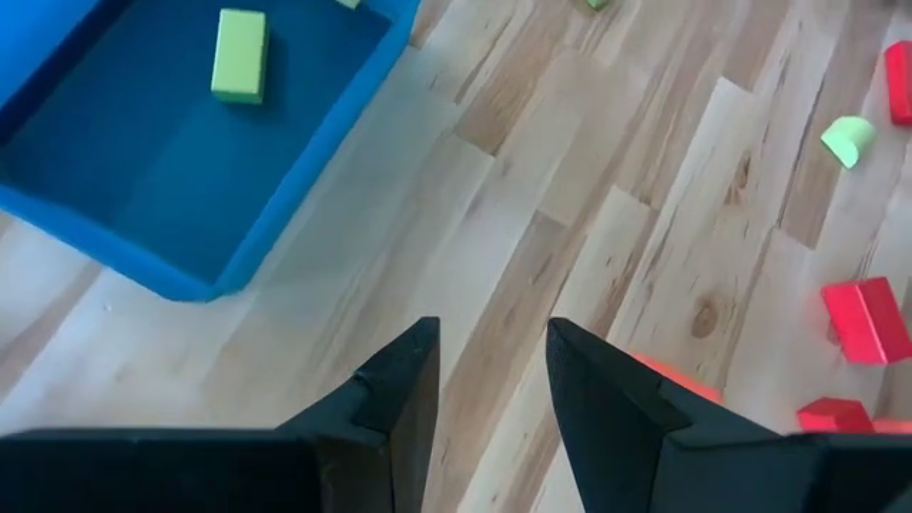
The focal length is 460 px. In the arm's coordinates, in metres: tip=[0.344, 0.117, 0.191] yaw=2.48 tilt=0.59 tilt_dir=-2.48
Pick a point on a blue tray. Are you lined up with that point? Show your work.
Blue tray: at (184, 185)
Going straight down, the gripper lands at: (426, 357)
Gap right in the image ≈ -0.162 m
Gap up in the image ≈ 0.110 m
Image right, in the arm's axes = (cos(yaw), sin(yaw)) = (cos(2.48), sin(2.48)) = (-0.789, 0.614)
Image up, in the arm's axes = (-sin(yaw), cos(yaw)) = (-0.614, -0.789)
Move = gap right × image right + gap up × image up = -0.162 × (-0.789, 0.614) + 0.110 × (-0.614, -0.789) = (0.060, -0.186) m
Goal = tip + move = (0.344, 0.117) + (0.060, -0.186) = (0.404, -0.069) m
Length of the move = √(0.060² + (-0.186)²) = 0.195 m
Lined up (within 0.02 m)? 0.195 ≥ 0.02, so no
